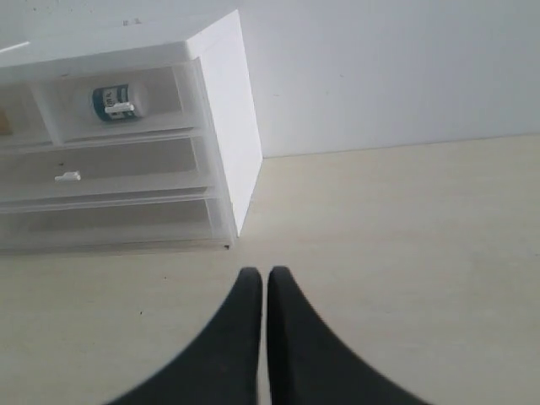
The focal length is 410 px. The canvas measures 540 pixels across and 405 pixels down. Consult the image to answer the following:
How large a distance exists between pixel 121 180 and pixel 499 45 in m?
0.537

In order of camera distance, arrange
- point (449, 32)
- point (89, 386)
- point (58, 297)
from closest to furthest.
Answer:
point (89, 386), point (58, 297), point (449, 32)

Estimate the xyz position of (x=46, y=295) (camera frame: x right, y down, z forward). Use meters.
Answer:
(-0.247, 0.124, 0.468)

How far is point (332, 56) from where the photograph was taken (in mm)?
615

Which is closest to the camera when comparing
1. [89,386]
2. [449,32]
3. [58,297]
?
[89,386]

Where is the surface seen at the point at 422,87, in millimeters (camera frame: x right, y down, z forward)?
(228, -145, 623)

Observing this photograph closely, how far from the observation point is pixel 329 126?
0.666 meters

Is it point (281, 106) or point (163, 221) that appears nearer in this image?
point (163, 221)

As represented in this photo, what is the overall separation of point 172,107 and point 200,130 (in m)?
0.037

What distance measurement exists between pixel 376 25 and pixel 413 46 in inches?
2.44

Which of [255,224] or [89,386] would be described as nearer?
[89,386]

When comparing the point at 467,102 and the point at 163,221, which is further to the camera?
the point at 467,102

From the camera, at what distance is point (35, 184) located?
0.493 m

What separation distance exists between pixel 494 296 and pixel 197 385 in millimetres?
368

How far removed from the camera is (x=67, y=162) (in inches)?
18.68

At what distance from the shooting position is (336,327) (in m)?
0.358

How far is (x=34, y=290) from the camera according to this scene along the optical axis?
48.0cm

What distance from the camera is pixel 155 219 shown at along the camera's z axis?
0.499 m

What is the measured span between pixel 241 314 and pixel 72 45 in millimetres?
502

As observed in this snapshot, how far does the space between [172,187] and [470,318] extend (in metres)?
0.322

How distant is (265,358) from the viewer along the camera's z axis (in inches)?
4.18

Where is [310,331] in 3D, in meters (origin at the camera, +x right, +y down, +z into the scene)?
(0.008, 0.029, 0.083)

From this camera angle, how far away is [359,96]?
0.640m
